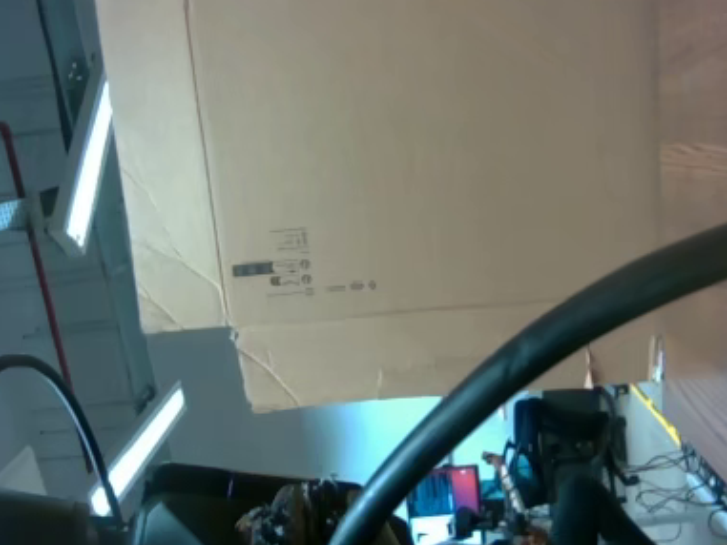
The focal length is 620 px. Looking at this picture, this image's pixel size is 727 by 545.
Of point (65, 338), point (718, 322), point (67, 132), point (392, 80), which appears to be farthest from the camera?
point (65, 338)

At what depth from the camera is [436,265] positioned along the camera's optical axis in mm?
911

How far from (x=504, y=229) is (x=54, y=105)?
110.39 inches

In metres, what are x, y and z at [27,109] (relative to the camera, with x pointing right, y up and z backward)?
(-1.648, 0.800, -2.984)

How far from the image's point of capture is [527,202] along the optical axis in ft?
2.957

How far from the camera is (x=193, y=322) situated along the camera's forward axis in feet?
3.078

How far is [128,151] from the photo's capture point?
912 mm

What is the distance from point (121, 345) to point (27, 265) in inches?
24.87

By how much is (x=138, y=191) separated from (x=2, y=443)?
285.0 cm

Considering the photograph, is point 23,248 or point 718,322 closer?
point 718,322

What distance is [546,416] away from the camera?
3.305m

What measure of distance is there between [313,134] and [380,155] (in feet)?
0.329

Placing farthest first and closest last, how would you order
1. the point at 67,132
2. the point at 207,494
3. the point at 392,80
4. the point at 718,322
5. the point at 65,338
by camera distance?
the point at 65,338 > the point at 67,132 > the point at 392,80 > the point at 718,322 > the point at 207,494

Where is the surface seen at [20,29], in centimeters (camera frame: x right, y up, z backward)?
(-165.8, 117.4, -294.0)

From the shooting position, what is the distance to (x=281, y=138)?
0.895 meters

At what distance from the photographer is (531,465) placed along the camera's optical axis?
3268mm

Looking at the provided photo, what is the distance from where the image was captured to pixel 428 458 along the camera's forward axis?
0.090 meters

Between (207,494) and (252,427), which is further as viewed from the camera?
(252,427)

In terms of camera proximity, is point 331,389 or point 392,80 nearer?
point 392,80

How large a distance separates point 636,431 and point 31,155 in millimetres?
3340

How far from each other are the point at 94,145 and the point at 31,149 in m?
0.449

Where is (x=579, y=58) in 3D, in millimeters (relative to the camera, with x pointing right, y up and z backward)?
(301, 300, -885)

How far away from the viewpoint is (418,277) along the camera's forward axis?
91.3 centimetres
